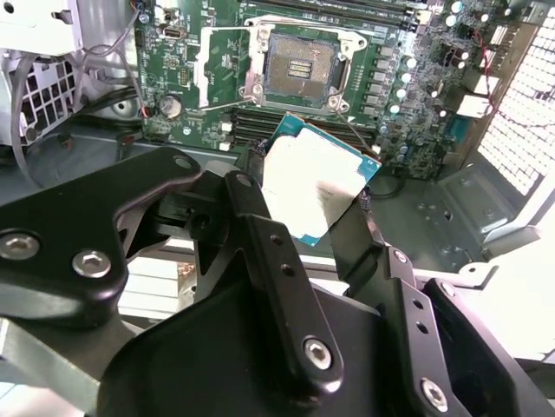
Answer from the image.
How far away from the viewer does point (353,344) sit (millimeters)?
78 millimeters
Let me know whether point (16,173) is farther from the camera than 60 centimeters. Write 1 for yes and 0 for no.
0
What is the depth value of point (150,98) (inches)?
12.6 inches
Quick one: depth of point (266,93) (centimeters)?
31.0 centimeters
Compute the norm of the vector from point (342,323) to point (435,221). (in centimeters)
24.5 centimeters
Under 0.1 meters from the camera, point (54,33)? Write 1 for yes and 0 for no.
0
